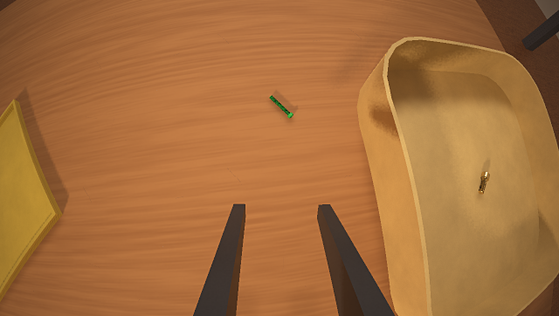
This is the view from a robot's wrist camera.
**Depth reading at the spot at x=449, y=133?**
About 10.5 inches.

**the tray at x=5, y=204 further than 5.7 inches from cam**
Yes.

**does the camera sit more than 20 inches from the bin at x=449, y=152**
No.

